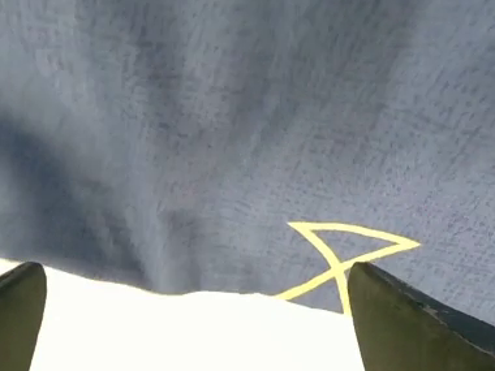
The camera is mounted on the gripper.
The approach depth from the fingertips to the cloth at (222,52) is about 0.058 m.
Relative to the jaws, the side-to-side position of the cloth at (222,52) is 0.008 m to the right.
